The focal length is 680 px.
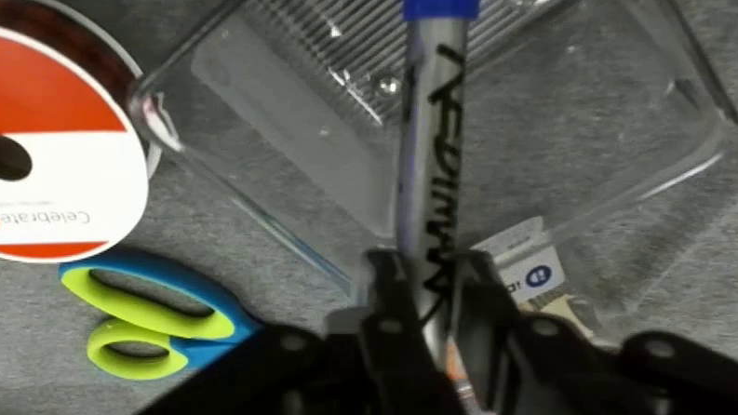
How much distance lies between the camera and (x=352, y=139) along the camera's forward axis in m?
0.247

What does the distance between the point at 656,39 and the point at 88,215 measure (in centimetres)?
19.9

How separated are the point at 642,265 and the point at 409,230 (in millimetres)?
181

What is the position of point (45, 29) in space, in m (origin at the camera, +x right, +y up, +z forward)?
(-0.096, 0.053, 0.196)

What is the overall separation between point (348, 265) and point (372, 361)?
0.587ft

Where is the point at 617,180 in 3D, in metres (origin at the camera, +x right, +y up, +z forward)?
(0.094, 0.010, 0.269)

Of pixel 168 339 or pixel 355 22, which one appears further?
pixel 168 339

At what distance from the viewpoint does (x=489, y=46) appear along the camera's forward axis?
228 mm

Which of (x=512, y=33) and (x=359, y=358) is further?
(x=512, y=33)

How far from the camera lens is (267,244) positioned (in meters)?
0.284

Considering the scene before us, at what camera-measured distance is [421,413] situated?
0.312 feet

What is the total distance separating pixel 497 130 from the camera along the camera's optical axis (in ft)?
0.823

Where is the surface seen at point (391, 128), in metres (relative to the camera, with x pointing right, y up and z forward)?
(0.008, 0.028, 0.243)

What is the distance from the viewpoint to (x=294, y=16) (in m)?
0.212

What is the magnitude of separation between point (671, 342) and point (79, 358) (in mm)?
295

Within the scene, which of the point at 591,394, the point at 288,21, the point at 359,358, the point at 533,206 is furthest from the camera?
the point at 533,206

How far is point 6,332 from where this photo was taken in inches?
12.57

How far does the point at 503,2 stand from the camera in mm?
218

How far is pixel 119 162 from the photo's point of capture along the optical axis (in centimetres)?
21.8

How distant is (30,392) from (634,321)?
0.311 meters

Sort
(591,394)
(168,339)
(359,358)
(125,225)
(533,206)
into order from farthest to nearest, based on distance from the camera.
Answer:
(168,339) → (533,206) → (125,225) → (359,358) → (591,394)

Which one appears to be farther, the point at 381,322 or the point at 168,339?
the point at 168,339

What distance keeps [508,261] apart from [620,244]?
6.2cm
